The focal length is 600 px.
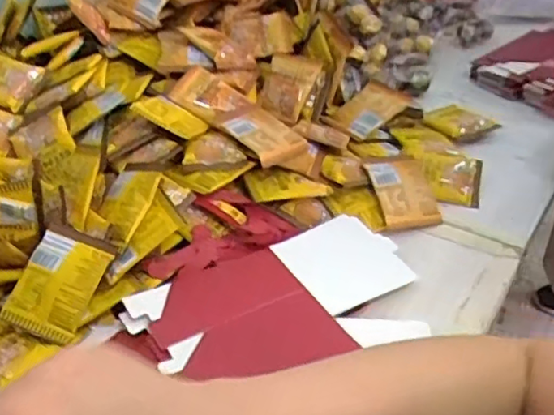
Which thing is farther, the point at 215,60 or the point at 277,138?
the point at 215,60

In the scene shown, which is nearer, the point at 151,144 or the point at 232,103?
the point at 151,144

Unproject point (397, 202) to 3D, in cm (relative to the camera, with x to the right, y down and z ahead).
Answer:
(13.0, -0.6, 65.0)

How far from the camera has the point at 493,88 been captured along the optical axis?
88.6cm

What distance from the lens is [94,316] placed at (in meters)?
0.511

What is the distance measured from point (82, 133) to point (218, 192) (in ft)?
0.517

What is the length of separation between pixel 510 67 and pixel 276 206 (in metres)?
0.446

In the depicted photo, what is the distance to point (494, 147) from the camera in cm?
76.0

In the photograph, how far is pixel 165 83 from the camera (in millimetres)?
729

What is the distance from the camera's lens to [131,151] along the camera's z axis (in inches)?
24.90

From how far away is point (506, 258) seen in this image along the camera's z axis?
0.611 m

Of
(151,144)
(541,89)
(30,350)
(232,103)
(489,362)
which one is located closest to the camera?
(489,362)

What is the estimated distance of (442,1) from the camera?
107.7cm

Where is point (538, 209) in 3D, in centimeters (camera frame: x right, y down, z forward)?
(28.6, 0.2, 66.8)

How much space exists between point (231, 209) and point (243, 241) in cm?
4.4

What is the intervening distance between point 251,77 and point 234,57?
3.2 cm

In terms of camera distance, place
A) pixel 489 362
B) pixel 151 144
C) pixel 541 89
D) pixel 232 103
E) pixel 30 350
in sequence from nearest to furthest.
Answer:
pixel 489 362 → pixel 30 350 → pixel 151 144 → pixel 232 103 → pixel 541 89

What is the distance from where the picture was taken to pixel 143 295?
51.9cm

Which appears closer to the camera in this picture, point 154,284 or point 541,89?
point 154,284

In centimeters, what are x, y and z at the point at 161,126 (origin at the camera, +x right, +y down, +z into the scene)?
(-12.1, -8.5, 62.8)

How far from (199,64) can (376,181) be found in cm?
26.3

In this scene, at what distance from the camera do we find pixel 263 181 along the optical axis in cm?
65.7

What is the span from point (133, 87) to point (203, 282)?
11.30 inches
